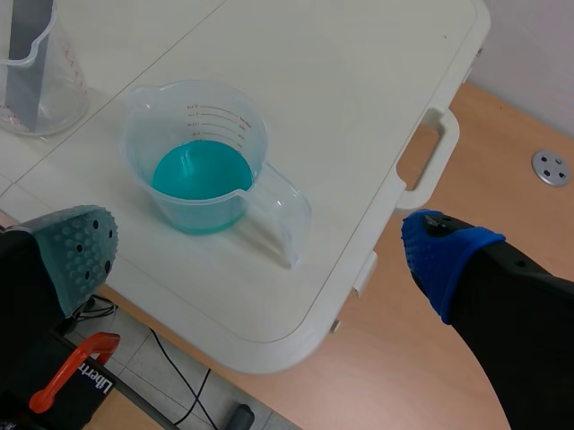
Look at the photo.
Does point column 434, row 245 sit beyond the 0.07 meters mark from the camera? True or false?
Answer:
true
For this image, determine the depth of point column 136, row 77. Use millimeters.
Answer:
roughly 345 millimeters
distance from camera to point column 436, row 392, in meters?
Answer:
roughly 0.493 meters
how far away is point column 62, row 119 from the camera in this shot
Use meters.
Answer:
roughly 0.298 meters
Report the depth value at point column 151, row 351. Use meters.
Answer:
roughly 1.069 meters
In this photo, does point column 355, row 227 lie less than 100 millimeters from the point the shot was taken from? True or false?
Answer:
false
